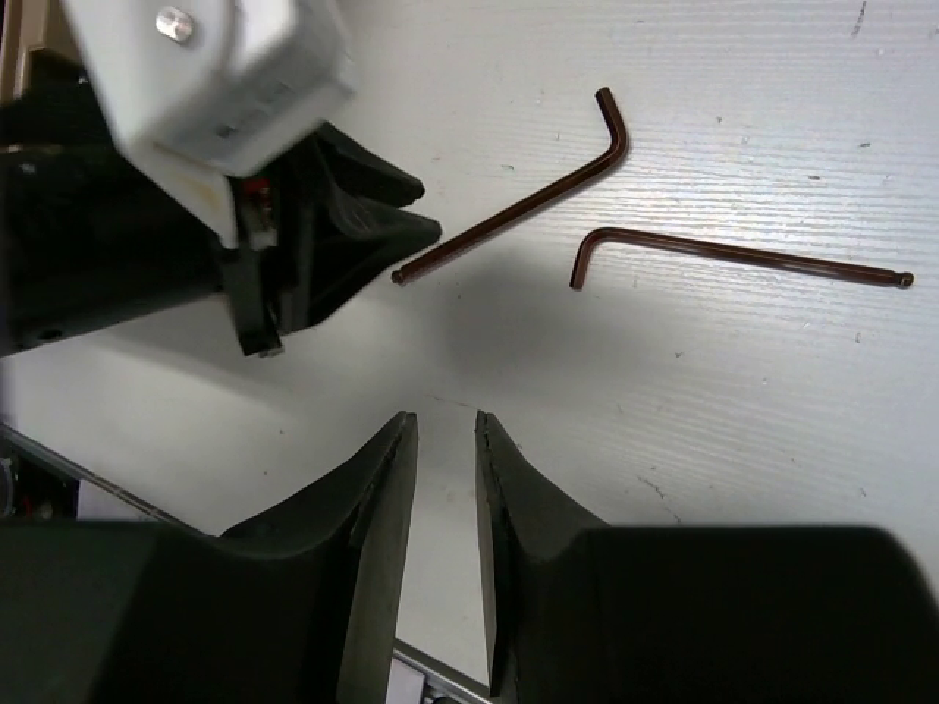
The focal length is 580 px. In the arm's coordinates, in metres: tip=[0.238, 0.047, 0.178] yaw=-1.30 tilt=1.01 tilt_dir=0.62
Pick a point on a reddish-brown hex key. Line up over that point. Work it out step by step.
Reddish-brown hex key: pixel (455, 248)
Where the gripper would land: (612, 404)
Gap right in the image ~ -0.092 m
Gap up in the image ~ 0.089 m
Image right, in the arm's axes = (cos(yaw), sin(yaw)) = (cos(-1.30), sin(-1.30)) = (0.267, -0.964)
Image up, in the arm's axes = (-sin(yaw), cos(yaw)) = (0.964, 0.267)
Move = gap right * image right + gap up * image up = -0.092 * (0.267, -0.964) + 0.089 * (0.964, 0.267) = (0.061, 0.112) m
Goal = tip + move = (0.238, 0.047) + (0.061, 0.112) = (0.299, 0.159) m
Length of the move = sqrt(0.061**2 + 0.112**2) = 0.128 m
Already lined up (within 0.02 m)? 0.128 >= 0.02, so no
